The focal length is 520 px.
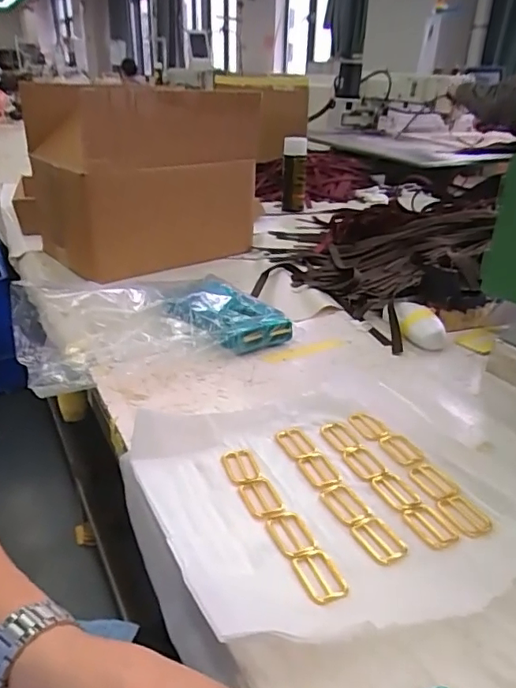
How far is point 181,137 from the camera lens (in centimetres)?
102.4

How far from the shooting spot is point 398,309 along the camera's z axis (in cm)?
82.3

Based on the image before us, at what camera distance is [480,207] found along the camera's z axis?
1.123 meters

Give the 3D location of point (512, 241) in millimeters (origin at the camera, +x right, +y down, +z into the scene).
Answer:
(232, -93, 475)

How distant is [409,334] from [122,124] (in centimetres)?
66.0

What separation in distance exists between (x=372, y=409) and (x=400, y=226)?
0.682 m

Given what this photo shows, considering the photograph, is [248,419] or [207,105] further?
[207,105]

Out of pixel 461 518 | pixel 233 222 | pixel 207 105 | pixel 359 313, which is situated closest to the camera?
pixel 461 518

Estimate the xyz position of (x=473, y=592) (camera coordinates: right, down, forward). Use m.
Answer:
(0.151, 0.175, 0.367)

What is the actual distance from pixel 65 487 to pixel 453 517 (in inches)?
61.38

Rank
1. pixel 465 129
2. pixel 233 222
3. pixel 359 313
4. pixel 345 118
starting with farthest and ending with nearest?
pixel 345 118 > pixel 465 129 > pixel 233 222 > pixel 359 313

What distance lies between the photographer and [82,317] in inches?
32.47

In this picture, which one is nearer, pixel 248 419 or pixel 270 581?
pixel 270 581

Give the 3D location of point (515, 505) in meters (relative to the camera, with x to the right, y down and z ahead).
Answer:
(0.224, 0.140, 0.454)

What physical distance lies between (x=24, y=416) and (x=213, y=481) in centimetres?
158.6

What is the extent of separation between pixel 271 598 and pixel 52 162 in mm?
869

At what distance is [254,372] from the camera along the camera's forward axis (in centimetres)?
68.9

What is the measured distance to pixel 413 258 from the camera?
3.220 ft

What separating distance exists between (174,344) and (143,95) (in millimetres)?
493

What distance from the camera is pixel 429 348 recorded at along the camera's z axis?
2.460 ft

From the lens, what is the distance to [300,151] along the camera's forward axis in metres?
1.386

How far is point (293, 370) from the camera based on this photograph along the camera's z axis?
26.98 inches
